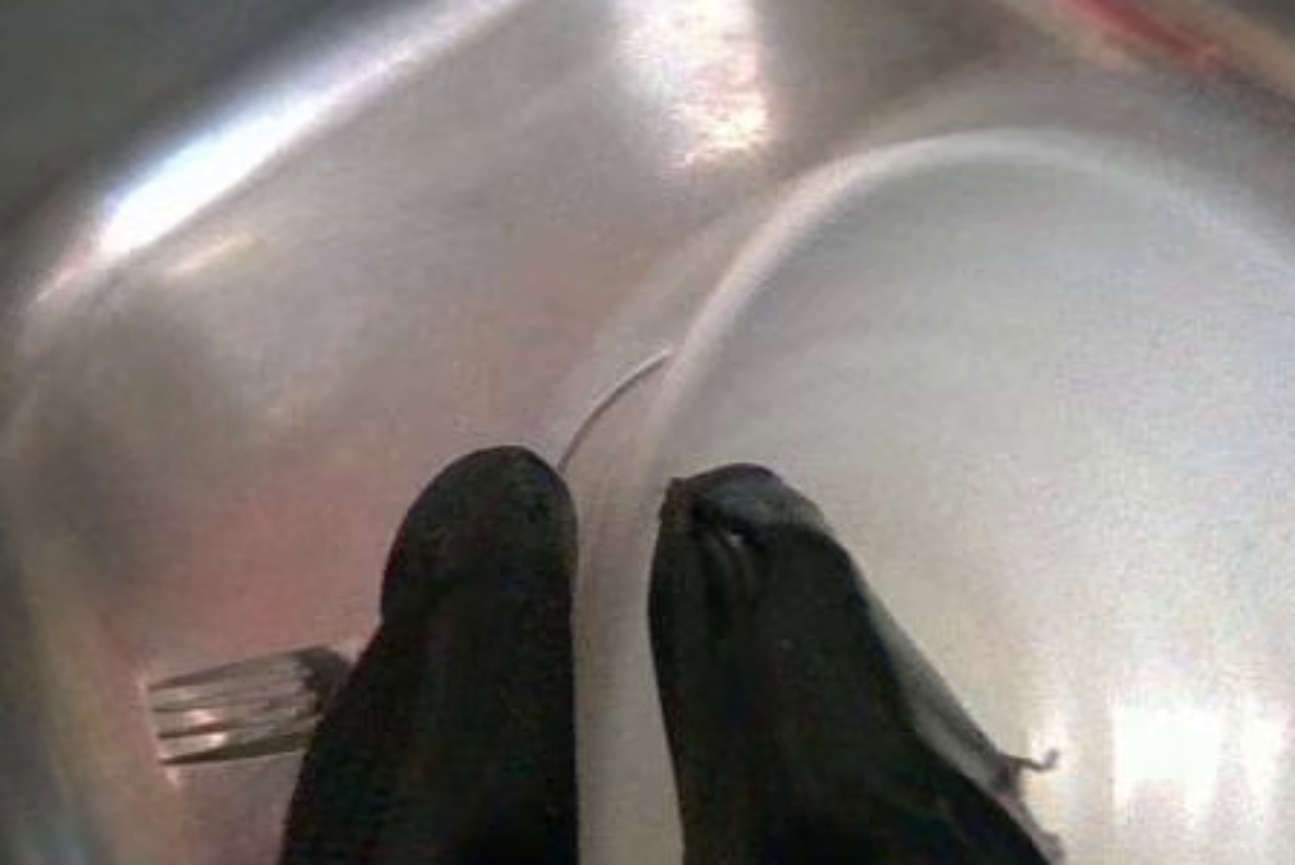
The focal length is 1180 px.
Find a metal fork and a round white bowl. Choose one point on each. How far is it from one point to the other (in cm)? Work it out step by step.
Metal fork: at (247, 707), depth ≈ 25.3 cm
Round white bowl: at (1021, 585), depth ≈ 15.4 cm
Gap in the image plane ≈ 13.1 cm
Depth gap = 25.3 − 15.4 = 9.9 cm
Distance = √(gap in the image plane² + depth gap²) = √(13.1² + 9.9²) = 16.4 cm
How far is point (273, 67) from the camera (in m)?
0.312
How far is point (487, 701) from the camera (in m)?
0.067
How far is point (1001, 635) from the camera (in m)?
0.153
